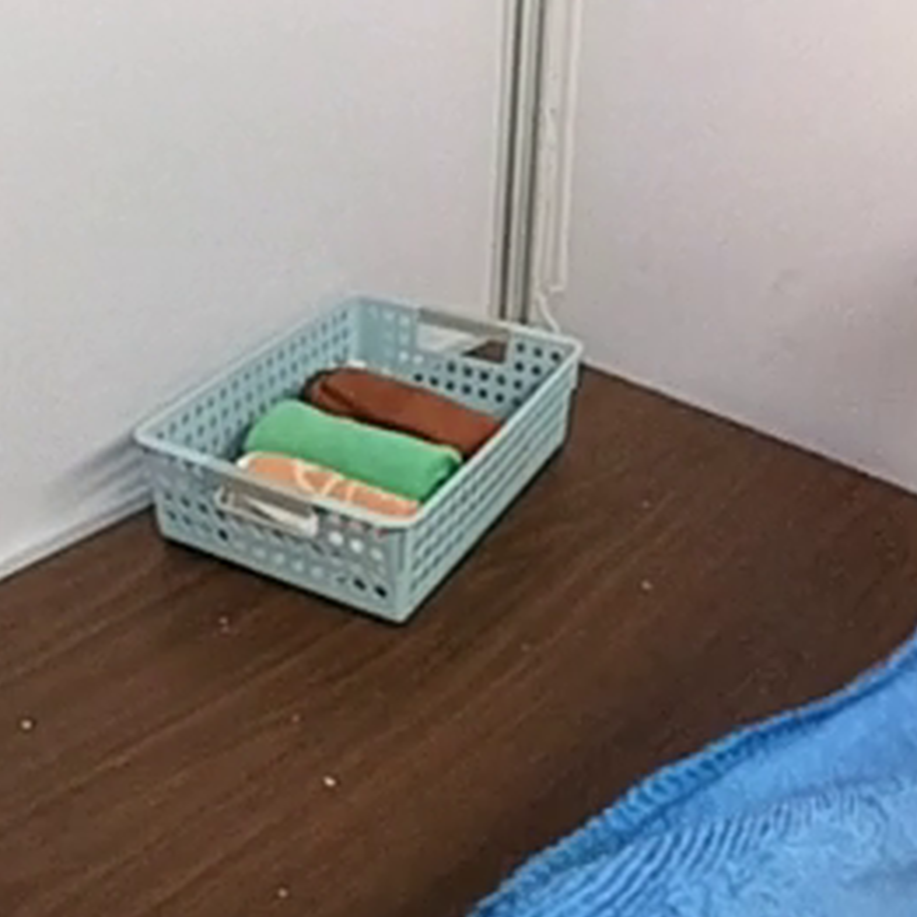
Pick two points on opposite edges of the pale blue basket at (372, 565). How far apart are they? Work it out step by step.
Physical size ≈ 22.8 cm
Edges: (216, 382), (515, 493)
Size in the image = √((515 - 216)² + (493 - 382)²) = 319 px
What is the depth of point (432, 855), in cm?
56.2
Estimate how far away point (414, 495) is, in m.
0.734
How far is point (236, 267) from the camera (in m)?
0.861
